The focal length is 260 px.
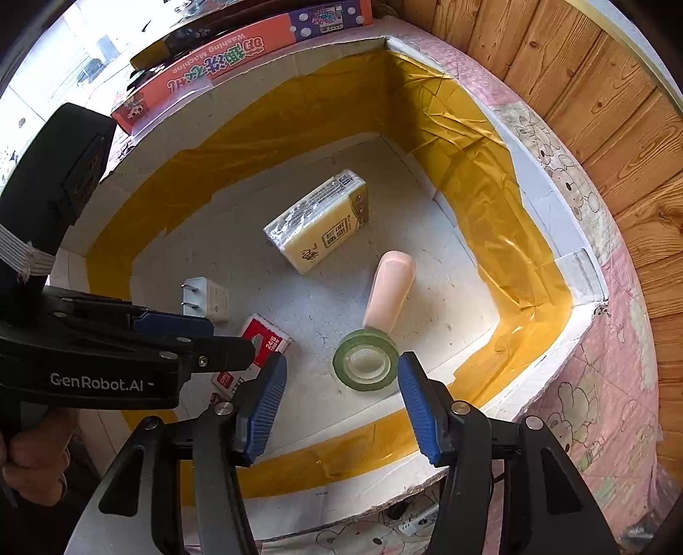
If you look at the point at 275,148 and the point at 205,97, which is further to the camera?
the point at 275,148

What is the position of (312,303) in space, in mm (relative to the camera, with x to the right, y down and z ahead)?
(-23, 12, 210)

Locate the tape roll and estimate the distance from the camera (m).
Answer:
(365, 359), 0.192 m

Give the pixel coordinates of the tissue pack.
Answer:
[320, 226]

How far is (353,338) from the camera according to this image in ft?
0.613

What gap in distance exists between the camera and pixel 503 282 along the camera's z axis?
175 mm

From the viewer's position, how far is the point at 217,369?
11.5cm

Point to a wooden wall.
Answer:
(598, 86)

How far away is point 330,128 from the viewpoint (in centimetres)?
20.3

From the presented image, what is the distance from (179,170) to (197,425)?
17.9 cm

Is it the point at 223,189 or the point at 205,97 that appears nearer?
the point at 205,97

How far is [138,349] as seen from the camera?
7.0 cm

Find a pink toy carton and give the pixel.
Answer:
(239,56)

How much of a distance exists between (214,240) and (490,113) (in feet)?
0.791

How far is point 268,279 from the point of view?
0.215 m

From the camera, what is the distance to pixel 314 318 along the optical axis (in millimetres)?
208

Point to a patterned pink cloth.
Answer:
(598, 384)

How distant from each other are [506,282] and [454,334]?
0.196 feet

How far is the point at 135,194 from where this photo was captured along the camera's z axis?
14.5 cm

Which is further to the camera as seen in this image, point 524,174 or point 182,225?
point 182,225

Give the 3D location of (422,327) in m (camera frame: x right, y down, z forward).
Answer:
(0.065, 0.030, 0.202)

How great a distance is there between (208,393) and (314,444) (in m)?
0.105
